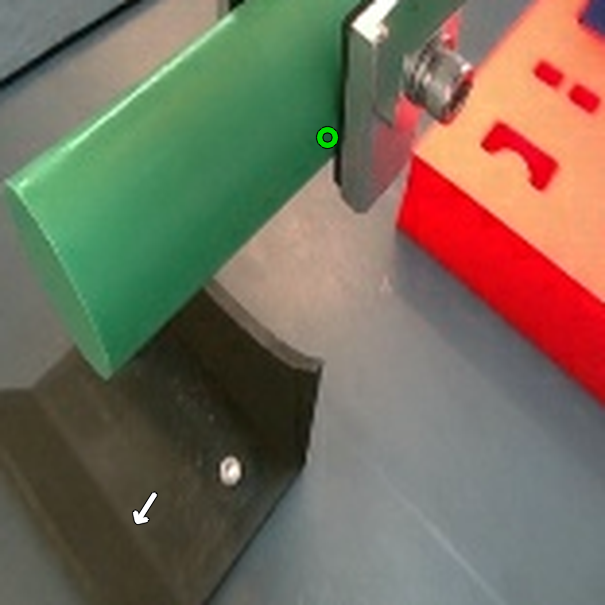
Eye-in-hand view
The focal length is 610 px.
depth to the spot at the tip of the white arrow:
280 millimetres
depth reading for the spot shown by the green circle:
141 millimetres
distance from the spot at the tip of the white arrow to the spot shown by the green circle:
192 millimetres
